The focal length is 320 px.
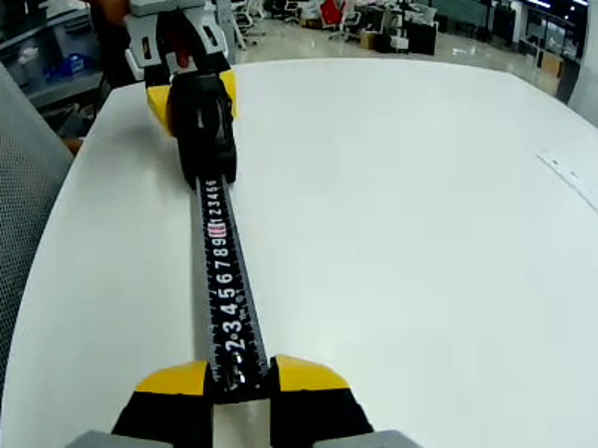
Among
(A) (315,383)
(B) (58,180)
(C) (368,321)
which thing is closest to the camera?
(A) (315,383)

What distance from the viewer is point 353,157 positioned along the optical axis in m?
0.29

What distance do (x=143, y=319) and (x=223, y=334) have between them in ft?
0.20

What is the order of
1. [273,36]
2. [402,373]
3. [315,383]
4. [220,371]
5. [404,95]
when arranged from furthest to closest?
[273,36], [404,95], [402,373], [220,371], [315,383]

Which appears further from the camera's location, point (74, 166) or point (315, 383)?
point (74, 166)

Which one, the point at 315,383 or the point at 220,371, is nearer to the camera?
the point at 315,383

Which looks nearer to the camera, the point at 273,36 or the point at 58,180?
the point at 58,180

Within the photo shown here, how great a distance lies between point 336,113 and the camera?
37.0 centimetres

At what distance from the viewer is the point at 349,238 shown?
0.696 feet

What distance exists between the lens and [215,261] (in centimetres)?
16.6

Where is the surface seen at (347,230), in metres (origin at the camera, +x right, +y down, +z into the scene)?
(0.034, 0.005, 0.217)

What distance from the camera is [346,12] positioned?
3.75 meters

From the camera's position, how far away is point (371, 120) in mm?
359

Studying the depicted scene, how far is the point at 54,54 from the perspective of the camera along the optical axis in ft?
2.74

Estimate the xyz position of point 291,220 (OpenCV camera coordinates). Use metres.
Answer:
(-0.005, -0.003, 0.223)

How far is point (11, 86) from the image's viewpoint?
19.9cm

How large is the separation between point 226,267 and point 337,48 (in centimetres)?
415.7

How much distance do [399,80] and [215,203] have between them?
45.5 centimetres

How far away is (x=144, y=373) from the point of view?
5.17 inches

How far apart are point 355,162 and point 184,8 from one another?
0.22 m

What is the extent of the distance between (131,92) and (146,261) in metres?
0.41

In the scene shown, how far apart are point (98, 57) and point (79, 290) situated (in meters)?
1.19

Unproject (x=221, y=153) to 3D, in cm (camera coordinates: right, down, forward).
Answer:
(-5.8, -5.4, 23.1)
